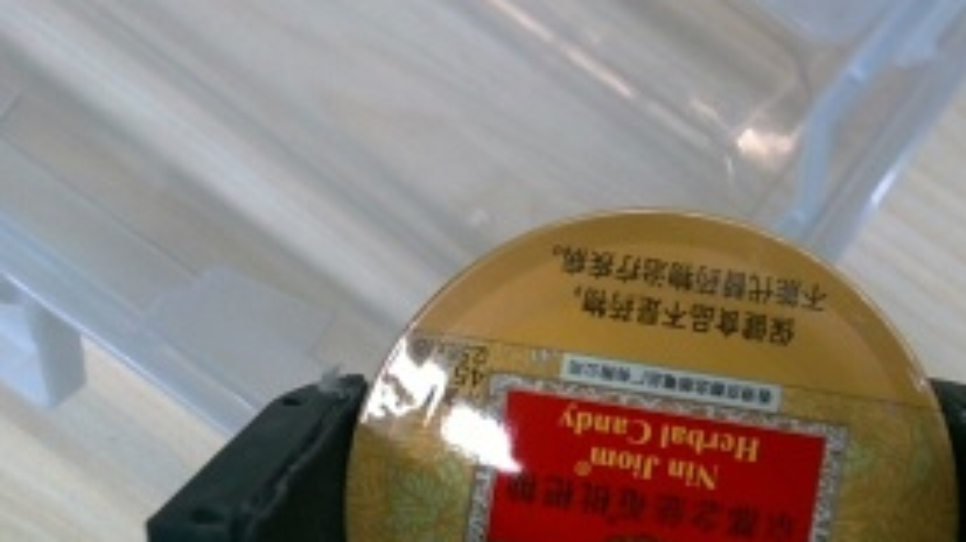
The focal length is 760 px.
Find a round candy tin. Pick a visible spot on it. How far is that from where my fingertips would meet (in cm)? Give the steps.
Where the fingertips would meet: at (633, 421), depth ≈ 11.2 cm
Round candy tin: at (652, 473), depth ≈ 8.2 cm
Forward = object depth − fingertip depth = 8.2 − 11.2 = -3.0 cm
Right of the fingertips ≈ 0.0 cm
Down from the fingertips ≈ 0.4 cm
Total distance = √(forward² + right² + down²) = √((-3.0)² + 0.0² + 0.4²) = 3.0 cm
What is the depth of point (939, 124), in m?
0.257
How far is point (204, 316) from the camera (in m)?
0.242
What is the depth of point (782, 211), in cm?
25.3
